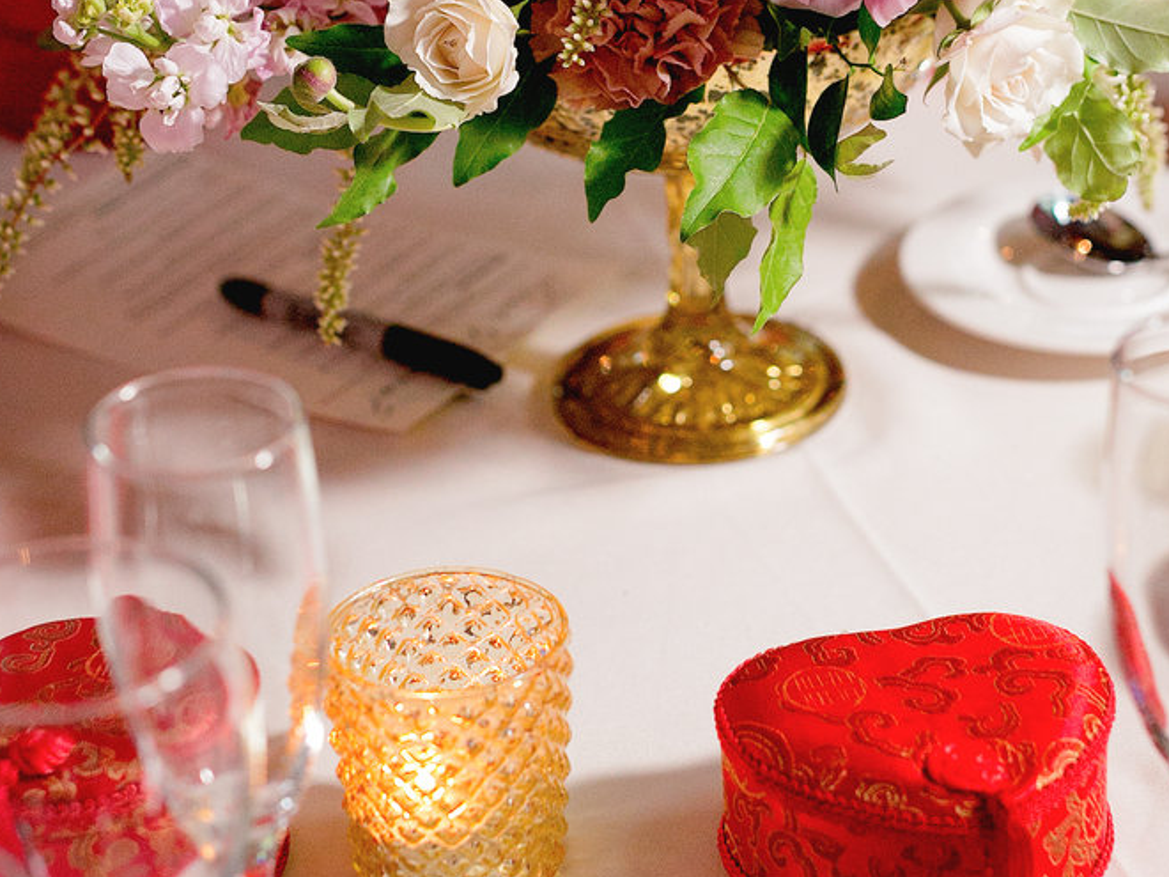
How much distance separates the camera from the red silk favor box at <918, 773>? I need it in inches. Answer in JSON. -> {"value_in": 39.0}
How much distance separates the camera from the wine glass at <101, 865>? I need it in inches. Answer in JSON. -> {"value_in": 34.9}
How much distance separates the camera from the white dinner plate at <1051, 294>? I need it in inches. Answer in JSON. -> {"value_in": 51.2}
